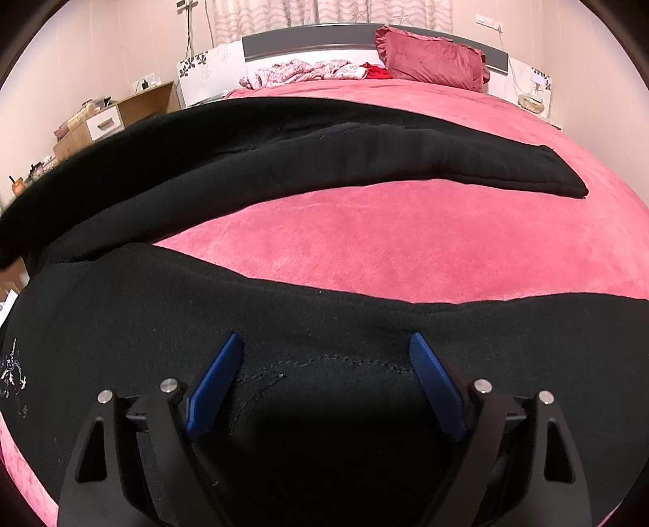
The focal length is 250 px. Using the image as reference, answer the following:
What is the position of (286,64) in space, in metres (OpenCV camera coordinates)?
(-0.234, -1.260, 1.102)

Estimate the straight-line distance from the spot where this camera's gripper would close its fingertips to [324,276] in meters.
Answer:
0.036

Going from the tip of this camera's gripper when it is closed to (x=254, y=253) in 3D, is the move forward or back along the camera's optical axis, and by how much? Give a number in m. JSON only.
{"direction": "forward", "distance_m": 0.027}

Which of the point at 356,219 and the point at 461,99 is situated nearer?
the point at 356,219

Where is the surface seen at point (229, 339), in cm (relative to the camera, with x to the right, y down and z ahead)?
(-4.1, 2.9, 9.9)

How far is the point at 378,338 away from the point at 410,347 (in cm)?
1.5

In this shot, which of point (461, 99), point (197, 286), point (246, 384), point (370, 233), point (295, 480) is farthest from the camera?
point (461, 99)

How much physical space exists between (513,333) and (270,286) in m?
0.133

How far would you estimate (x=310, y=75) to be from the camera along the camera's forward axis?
39.61 inches

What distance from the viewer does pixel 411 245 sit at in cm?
15.6

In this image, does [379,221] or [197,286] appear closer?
[197,286]

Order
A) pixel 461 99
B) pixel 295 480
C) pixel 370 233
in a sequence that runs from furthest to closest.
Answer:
pixel 461 99 → pixel 370 233 → pixel 295 480

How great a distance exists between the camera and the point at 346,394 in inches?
3.64

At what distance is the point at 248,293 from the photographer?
0.410 feet

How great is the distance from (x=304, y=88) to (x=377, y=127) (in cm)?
82.2

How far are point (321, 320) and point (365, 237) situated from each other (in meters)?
0.071

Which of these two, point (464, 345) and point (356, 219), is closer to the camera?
point (464, 345)

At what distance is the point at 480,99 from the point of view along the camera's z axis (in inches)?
29.61

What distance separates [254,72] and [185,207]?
1.373 metres

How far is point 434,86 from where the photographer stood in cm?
85.8

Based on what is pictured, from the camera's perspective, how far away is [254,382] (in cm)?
9.6

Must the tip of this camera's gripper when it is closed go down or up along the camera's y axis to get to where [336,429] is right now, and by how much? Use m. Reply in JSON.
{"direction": "down", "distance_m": 0.024}

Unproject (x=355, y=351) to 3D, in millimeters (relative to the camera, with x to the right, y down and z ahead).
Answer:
(13, 35, 106)

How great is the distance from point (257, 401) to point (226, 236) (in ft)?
0.397

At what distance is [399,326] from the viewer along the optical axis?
0.111 metres

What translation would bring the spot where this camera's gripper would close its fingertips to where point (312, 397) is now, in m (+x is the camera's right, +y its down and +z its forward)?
(-0.006, 0.014, -0.037)

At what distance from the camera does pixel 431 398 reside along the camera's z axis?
0.078 m
